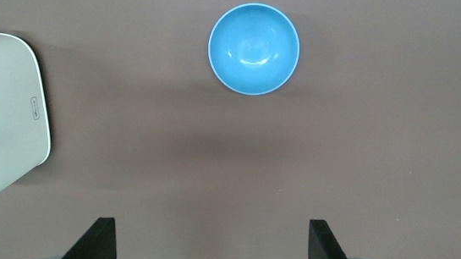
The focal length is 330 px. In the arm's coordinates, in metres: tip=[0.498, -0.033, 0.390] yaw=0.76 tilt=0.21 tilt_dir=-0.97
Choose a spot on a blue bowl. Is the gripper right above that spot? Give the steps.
Blue bowl: pixel (253, 47)
Going straight down, the gripper lands at: (235, 73)
Error right in the image ≈ 0.029 m
Error up in the image ≈ 0.038 m
Image right, in the arm's axes = (cos(yaw), sin(yaw)) = (cos(0.76), sin(0.76)) = (0.725, 0.689)
Image up, in the arm's axes = (-sin(yaw), cos(yaw)) = (-0.689, 0.725)
Move = error right × image right + error up × image up = 0.029 × (0.725, 0.689) + 0.038 × (-0.689, 0.725) = (-0.005, 0.048) m
New position = tip + move = (0.498, -0.033) + (-0.005, 0.048) = (0.493, 0.015) m
Distance to move = √((-0.005)² + 0.048²) = 0.048 m
Lined up (within 0.02 m)? 0.048 ≥ 0.02, so no
